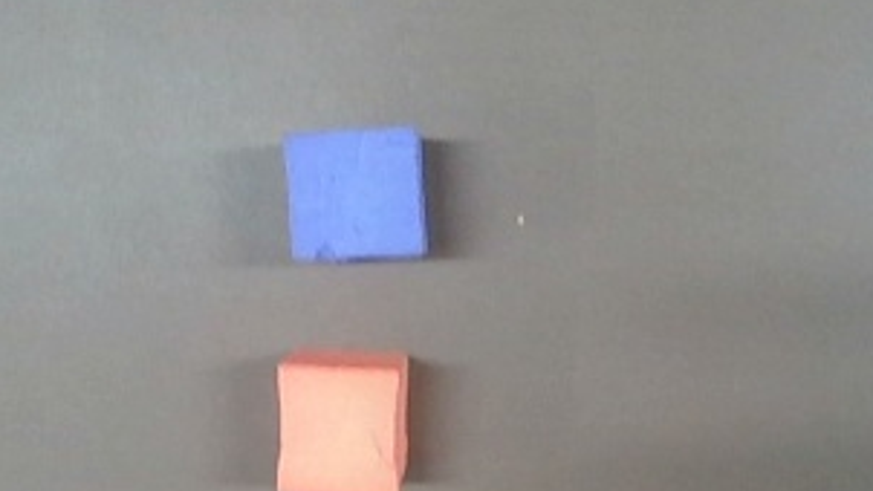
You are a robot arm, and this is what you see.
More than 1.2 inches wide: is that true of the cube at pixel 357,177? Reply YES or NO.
YES.
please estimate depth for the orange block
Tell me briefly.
Looking through the camera, the orange block is about 21 inches away.
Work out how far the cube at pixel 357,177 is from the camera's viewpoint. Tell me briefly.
The distance between the lens and the cube at pixel 357,177 is 20 inches.
